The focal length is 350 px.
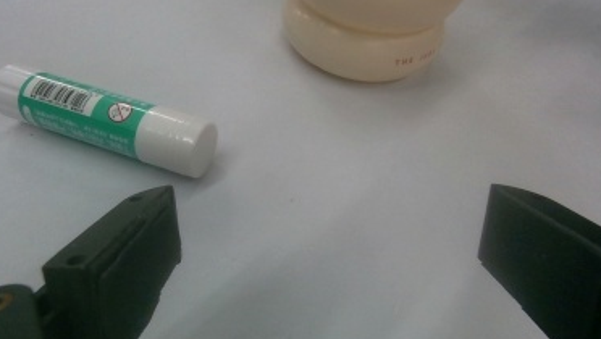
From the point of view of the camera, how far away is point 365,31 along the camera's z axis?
0.18m

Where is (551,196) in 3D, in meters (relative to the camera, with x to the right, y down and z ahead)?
(0.125, 0.013, 0.175)

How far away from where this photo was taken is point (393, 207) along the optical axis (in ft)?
0.52

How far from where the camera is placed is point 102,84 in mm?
187

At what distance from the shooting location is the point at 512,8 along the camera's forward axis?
0.30 meters

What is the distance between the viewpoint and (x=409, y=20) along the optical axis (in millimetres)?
177

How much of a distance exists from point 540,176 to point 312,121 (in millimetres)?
122

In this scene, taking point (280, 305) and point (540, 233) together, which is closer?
point (540, 233)

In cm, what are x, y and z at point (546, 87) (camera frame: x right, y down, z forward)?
(16.3, -5.4, 23.4)

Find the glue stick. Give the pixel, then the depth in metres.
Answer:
[102, 120], 0.143 metres

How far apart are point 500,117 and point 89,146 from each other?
0.22 metres

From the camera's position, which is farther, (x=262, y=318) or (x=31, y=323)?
(x=262, y=318)

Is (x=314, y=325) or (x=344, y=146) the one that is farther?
(x=344, y=146)

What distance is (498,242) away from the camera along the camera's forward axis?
87mm

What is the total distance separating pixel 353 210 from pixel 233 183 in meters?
0.06

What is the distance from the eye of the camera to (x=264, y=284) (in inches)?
5.13

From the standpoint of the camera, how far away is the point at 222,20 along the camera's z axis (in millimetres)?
238

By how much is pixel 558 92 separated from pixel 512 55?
4.2 cm
